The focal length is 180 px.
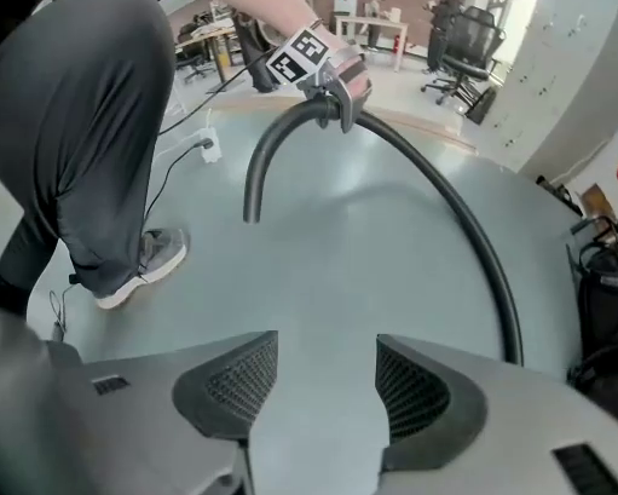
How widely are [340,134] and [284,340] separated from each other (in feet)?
1.928

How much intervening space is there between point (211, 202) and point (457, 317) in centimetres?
61.6

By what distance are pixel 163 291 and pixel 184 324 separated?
0.100 meters

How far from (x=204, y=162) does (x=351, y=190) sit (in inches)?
18.83

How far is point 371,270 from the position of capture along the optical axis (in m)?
0.326

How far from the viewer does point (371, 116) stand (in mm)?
319

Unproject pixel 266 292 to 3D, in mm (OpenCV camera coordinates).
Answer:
(-78, 82, 326)

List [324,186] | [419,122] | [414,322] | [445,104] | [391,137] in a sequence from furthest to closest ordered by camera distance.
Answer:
1. [445,104]
2. [419,122]
3. [324,186]
4. [391,137]
5. [414,322]

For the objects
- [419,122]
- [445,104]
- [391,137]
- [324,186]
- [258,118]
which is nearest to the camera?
[391,137]

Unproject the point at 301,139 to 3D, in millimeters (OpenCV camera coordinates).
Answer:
(-27, -339, 523)

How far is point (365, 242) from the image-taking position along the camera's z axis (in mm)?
352

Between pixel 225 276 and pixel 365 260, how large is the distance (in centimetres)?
27.8

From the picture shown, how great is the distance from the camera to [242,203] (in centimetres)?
42.5

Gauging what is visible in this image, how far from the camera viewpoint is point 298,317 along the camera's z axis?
0.301m

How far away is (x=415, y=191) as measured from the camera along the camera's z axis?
1.308 feet

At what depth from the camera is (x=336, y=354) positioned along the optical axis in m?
0.269

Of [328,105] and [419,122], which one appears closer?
[328,105]

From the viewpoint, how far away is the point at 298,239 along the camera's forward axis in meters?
0.369

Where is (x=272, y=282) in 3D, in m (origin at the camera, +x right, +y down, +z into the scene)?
(-0.068, 0.065, 0.333)

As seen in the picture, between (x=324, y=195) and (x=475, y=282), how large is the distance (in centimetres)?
39.0

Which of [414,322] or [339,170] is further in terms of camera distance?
[339,170]

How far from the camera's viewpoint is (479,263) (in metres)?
0.302

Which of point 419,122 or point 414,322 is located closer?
point 414,322
